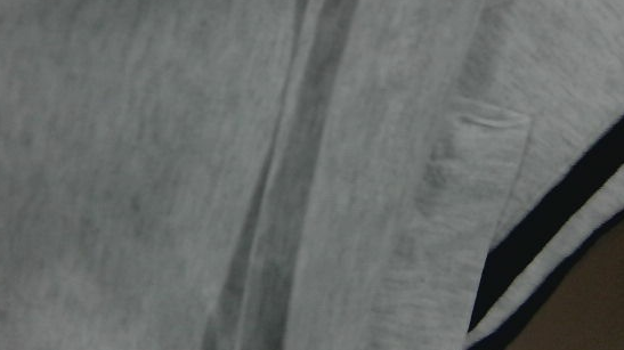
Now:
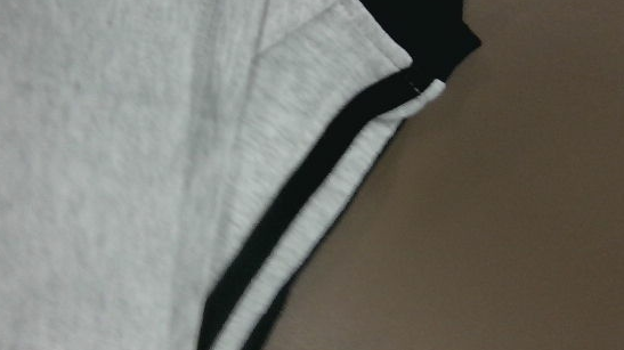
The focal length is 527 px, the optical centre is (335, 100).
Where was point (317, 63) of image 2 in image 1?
out of view
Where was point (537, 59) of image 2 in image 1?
out of view
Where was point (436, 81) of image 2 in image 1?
out of view
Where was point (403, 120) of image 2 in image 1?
out of view
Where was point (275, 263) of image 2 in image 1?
[604, 202]
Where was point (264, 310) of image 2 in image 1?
[569, 258]
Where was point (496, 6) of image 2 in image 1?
out of view
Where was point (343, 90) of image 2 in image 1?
out of view
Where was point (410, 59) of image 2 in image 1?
out of view
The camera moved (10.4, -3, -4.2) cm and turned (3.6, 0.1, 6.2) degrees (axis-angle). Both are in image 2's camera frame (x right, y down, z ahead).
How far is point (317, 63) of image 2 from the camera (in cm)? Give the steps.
Match in image 1: out of view, so can't triangulate
Depth by eye ≈ 18.6 cm
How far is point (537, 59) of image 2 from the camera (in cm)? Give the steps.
Match in image 1: out of view, so can't triangulate
Depth by eye ≈ 20.6 cm
